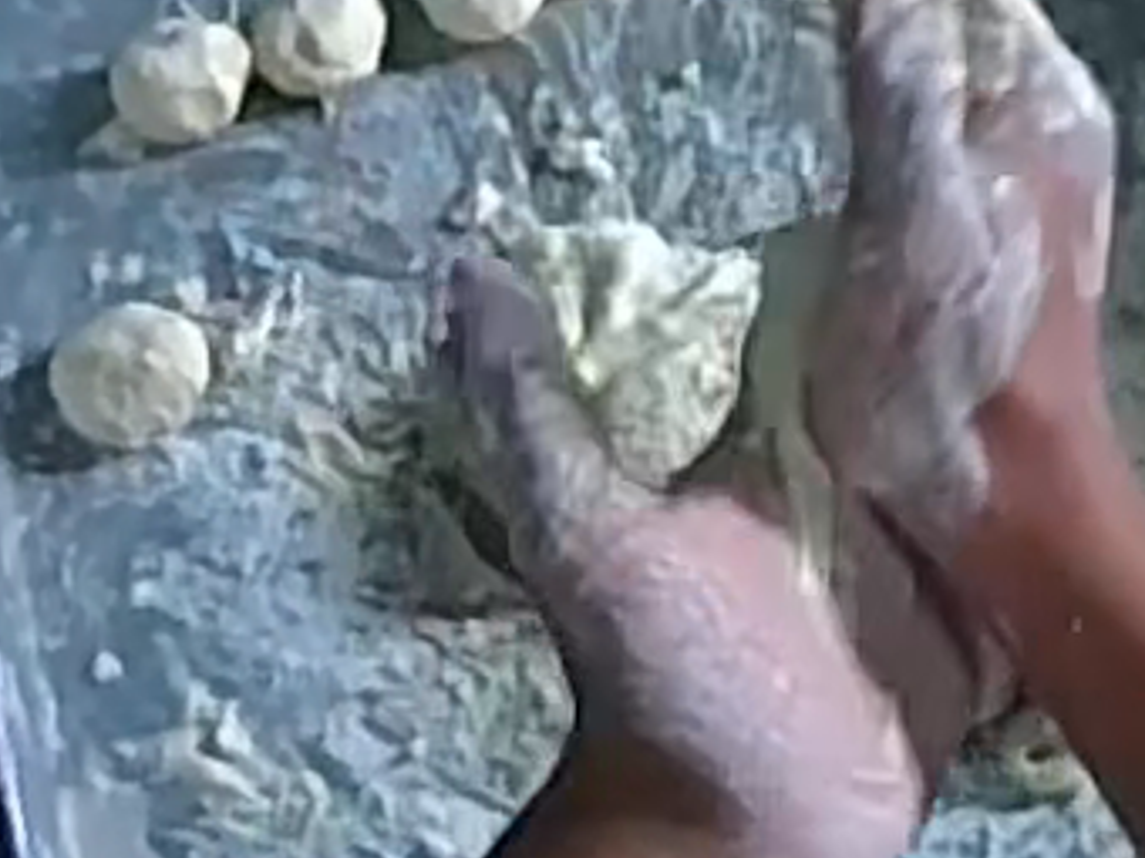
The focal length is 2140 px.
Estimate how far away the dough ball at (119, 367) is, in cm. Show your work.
Edges: (46, 376), (211, 376)
Real span ≈ 5.4 cm
Apparent span = 211 - 46 = 165 px
Depth = focal length · real span / apparent span = 2140 · 5.4 / 165 = 70.0 cm
